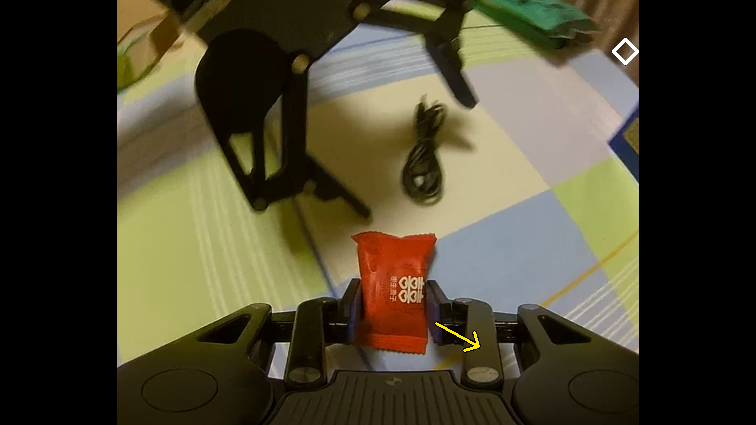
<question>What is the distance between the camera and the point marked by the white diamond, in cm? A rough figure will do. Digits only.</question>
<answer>74</answer>
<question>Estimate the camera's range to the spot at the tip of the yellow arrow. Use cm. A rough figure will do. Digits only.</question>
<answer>7</answer>
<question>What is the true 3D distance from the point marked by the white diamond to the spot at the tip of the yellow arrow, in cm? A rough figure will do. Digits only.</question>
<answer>130</answer>
